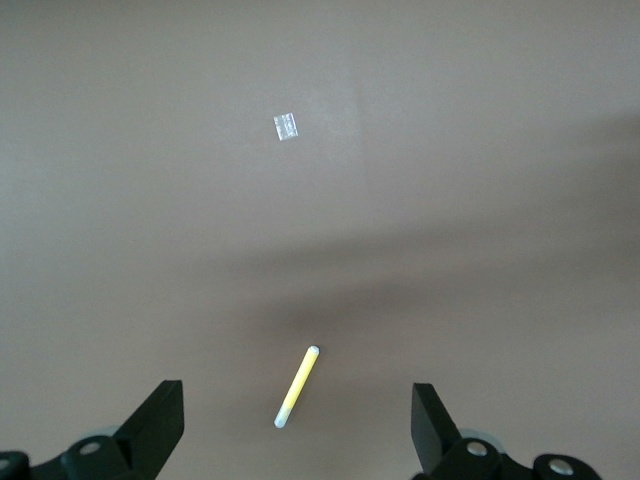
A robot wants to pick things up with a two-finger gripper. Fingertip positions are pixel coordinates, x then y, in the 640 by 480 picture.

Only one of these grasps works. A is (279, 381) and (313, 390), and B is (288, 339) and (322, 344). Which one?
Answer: A

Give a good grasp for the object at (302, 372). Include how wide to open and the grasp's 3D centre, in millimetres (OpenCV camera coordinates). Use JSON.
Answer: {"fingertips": [[285, 379], [309, 389]], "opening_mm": 38, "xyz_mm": [-36, 199, 550]}

